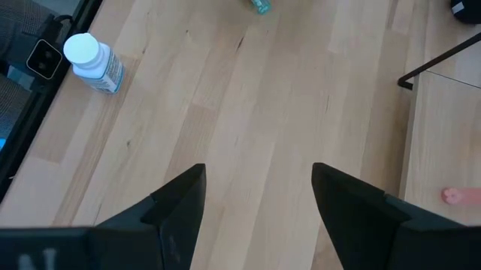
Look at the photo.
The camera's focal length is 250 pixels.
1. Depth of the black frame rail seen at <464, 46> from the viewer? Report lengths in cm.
30.9
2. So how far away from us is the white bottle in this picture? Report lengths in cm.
29.0
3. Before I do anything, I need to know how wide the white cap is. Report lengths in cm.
3.9
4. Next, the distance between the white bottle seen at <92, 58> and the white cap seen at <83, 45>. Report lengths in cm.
2.1
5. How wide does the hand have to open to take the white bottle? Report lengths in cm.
5.2
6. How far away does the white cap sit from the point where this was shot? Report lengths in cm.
29.2
